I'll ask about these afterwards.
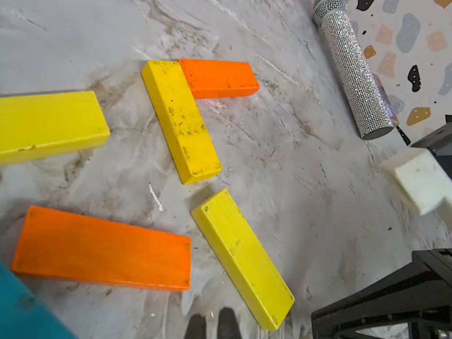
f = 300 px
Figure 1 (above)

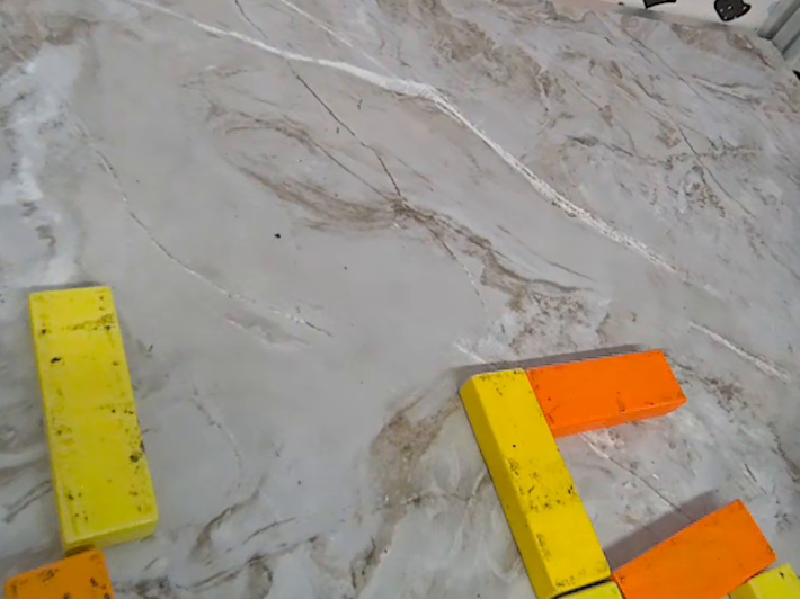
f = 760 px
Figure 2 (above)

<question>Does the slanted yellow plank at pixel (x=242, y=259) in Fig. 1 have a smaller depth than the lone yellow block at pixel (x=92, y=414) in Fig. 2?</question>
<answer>yes</answer>
